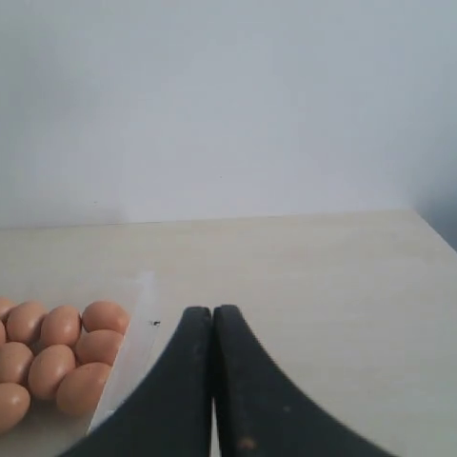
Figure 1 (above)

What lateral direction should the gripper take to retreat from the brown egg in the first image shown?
Right.
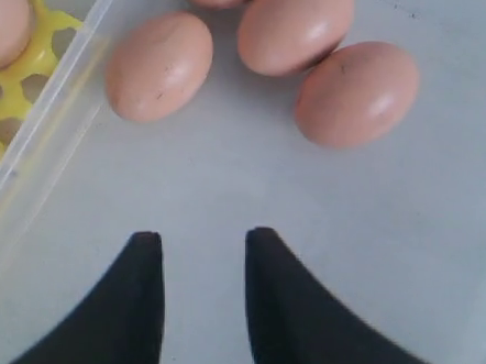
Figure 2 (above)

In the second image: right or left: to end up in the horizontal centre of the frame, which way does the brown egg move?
Right.
